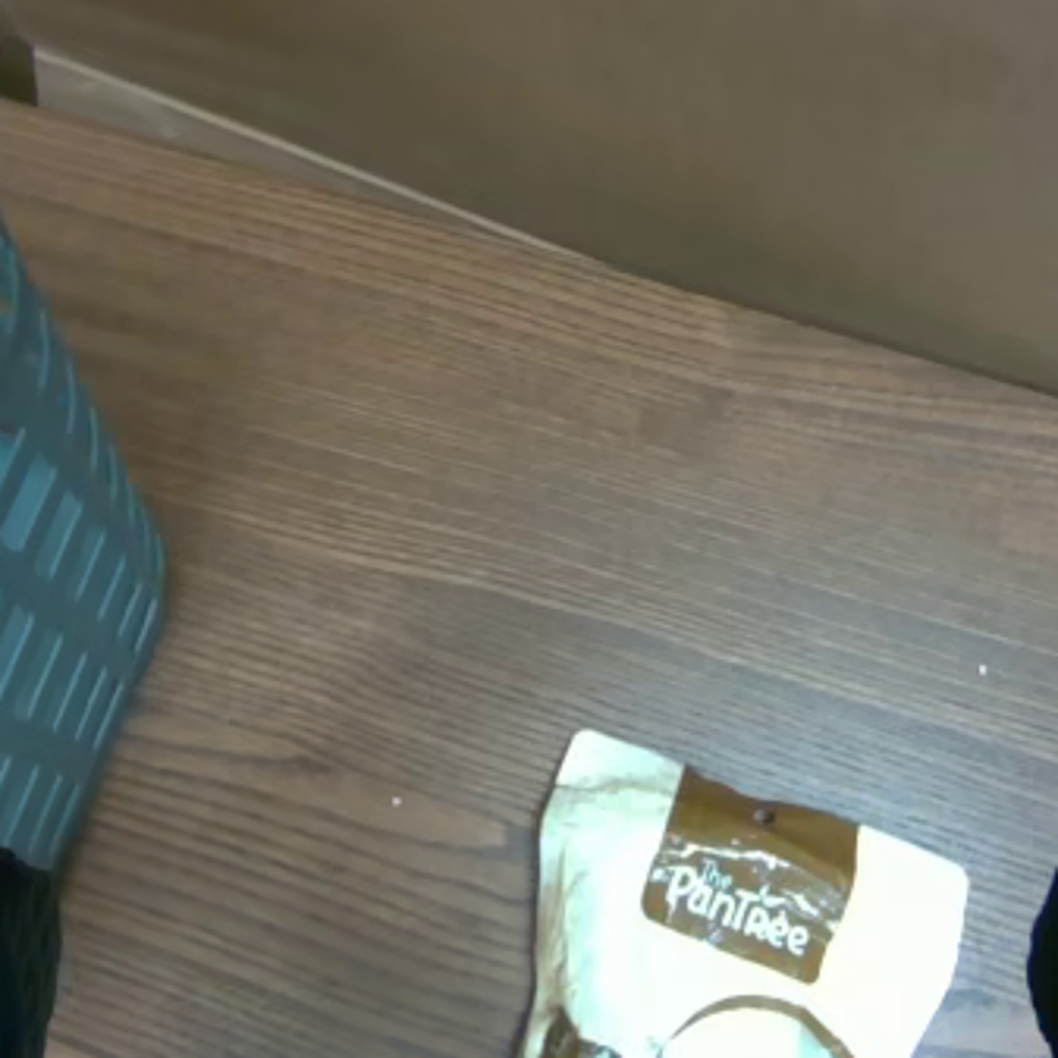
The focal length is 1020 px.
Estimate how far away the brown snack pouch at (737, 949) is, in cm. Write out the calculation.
Actual size ~ 14.9 cm
Opposite edges: (537, 919), (950, 981)
Apparent size = sqrt((950 - 537)**2 + (981 - 919)**2) = 418 px
Depth = focal length * actual size / apparent size = 1020 * 14.9 / 418 = 36.4 cm
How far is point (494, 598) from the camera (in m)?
0.421
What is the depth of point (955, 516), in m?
0.436
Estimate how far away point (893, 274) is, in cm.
43.9
